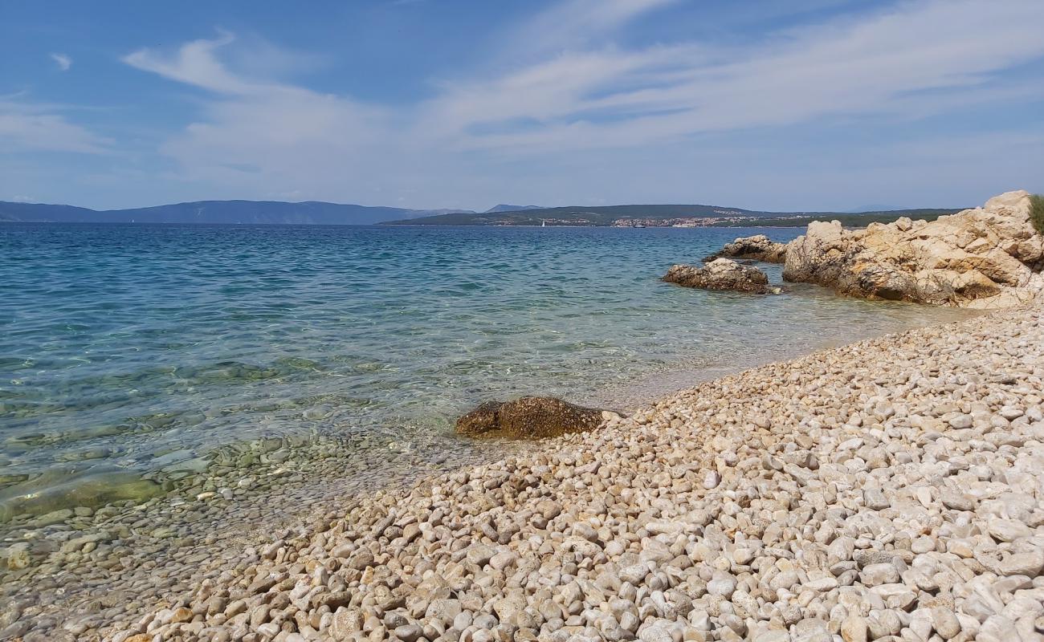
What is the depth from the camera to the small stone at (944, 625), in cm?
300.8
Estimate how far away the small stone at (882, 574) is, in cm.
348.0
